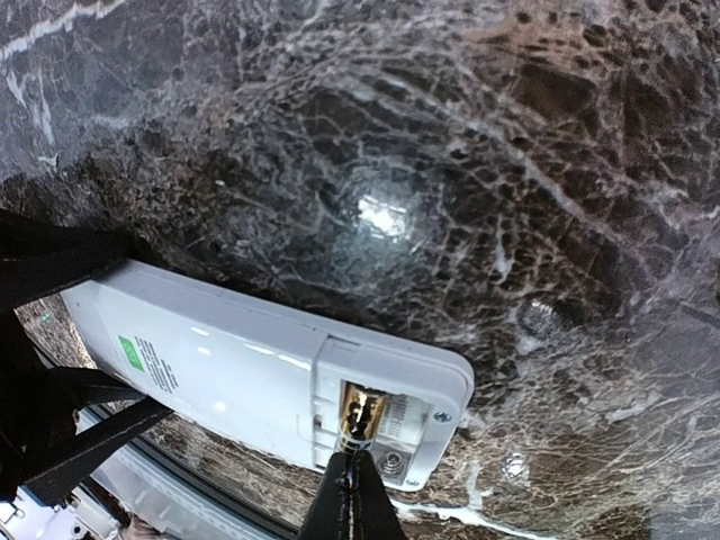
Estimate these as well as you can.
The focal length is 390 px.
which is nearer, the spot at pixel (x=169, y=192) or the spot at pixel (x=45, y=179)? spot at pixel (x=169, y=192)
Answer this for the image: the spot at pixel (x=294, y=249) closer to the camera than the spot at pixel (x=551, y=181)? no
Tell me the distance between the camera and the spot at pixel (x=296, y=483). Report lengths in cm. 15.9
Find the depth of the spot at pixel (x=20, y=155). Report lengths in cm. 11.6
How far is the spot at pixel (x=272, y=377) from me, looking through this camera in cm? 8.9
